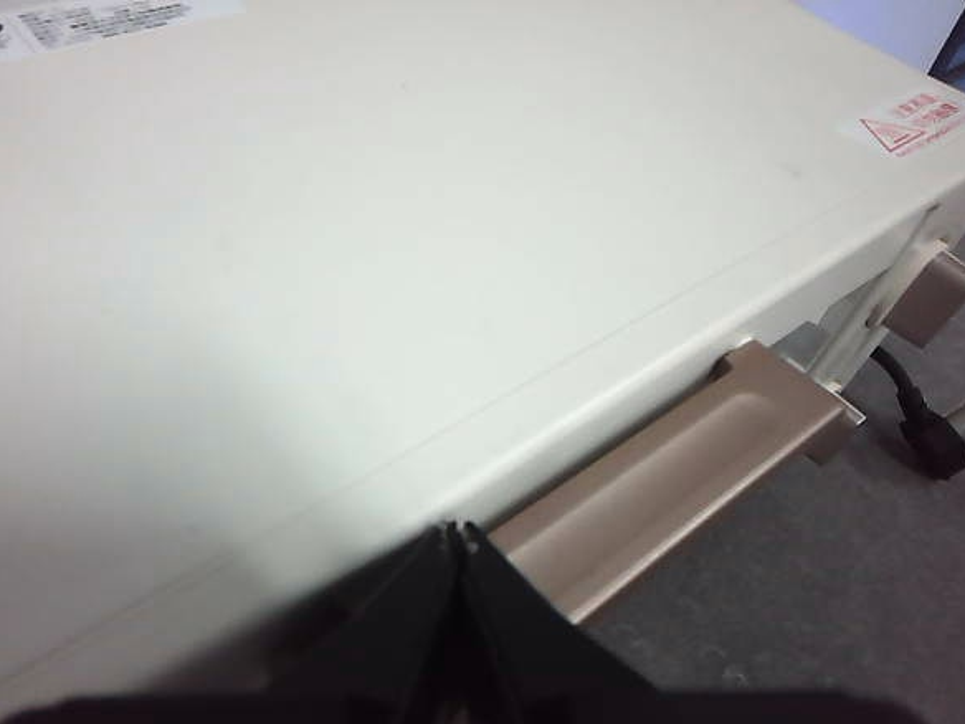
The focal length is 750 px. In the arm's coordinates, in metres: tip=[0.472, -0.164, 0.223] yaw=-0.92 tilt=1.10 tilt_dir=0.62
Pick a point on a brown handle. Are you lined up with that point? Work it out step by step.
Brown handle: pixel (615, 516)
Where the gripper would land if lowered vertically: (461, 584)
Offset right in the image ~ 0.031 m
Offset up in the image ~ 0.023 m
Image right, in the arm's axes = (cos(yaw), sin(yaw)) = (cos(-0.92), sin(-0.92)) = (0.606, -0.796)
Image up, in the arm's axes = (-sin(yaw), cos(yaw)) = (0.796, 0.606)
Move = offset right * image right + offset up * image up = 0.031 * (0.606, -0.796) + 0.023 * (0.796, 0.606) = (0.037, -0.011) m
Goal = tip + move = (0.472, -0.164) + (0.037, -0.011) = (0.509, -0.175) m
Length of the move = sqrt(0.037**2 + (-0.011)**2) = 0.039 m
Lined up (within 0.02 m)? 0.039 >= 0.02, so no
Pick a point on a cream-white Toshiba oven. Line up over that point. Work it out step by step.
Cream-white Toshiba oven: pixel (296, 285)
Where the gripper would land if lowered vertically: (461, 584)
Offset right in the image ~ -0.036 m
Offset up in the image ~ 0.068 m
Image right, in the arm's axes = (cos(yaw), sin(yaw)) = (cos(-0.92), sin(-0.92)) = (0.606, -0.796)
Image up, in the arm's axes = (-sin(yaw), cos(yaw)) = (0.796, 0.606)
Move = offset right * image right + offset up * image up = -0.036 * (0.606, -0.796) + 0.068 * (0.796, 0.606) = (0.032, 0.070) m
Goal = tip + move = (0.472, -0.164) + (0.032, 0.070) = (0.504, -0.094) m
Length of the move = sqrt(0.032**2 + 0.070**2) = 0.077 m
Lined up before moving (within 0.02 m)? 0.077 >= 0.02, so no
